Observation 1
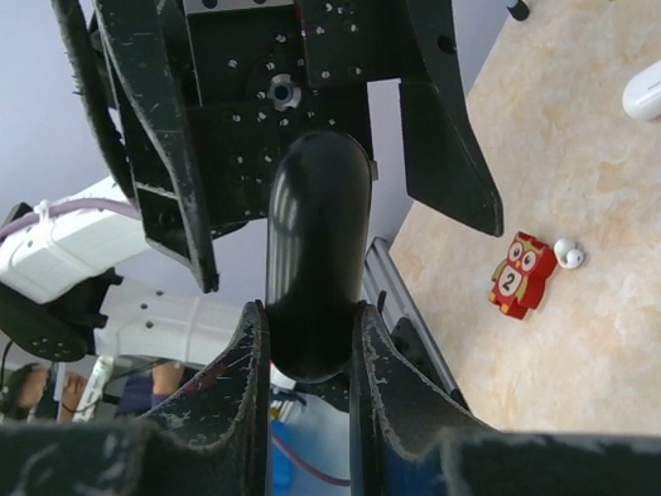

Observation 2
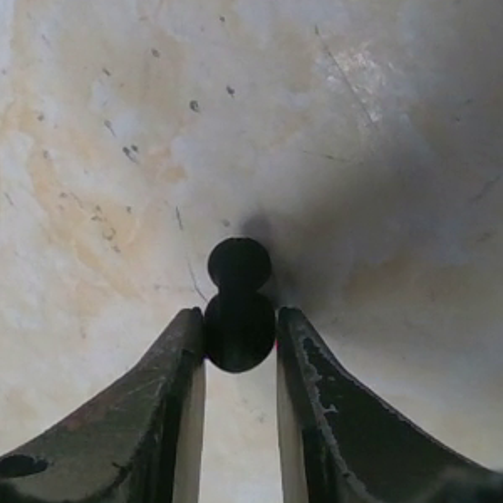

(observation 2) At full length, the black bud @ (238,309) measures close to 27 mm.
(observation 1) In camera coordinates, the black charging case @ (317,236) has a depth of 121 mm.
